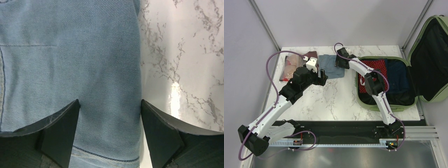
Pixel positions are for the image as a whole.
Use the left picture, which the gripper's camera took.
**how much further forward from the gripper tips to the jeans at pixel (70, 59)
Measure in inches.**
1.1

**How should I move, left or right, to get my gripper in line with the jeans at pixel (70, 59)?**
left

